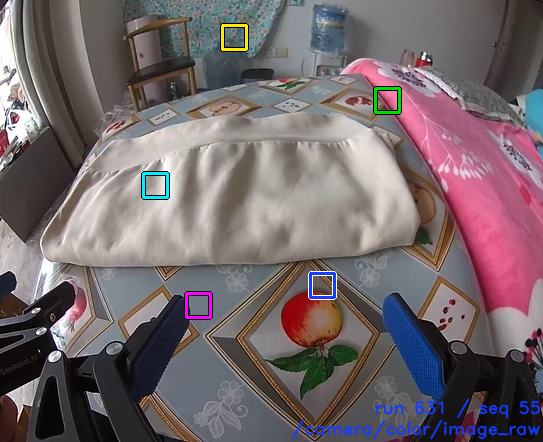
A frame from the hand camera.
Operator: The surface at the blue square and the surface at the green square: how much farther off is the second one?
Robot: 9.7 in
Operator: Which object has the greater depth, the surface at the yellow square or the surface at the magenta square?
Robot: The surface at the yellow square
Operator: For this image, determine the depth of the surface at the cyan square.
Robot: 10.0 in
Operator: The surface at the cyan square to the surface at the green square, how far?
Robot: 19.4 in
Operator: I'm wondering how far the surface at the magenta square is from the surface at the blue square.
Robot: 4.3 in
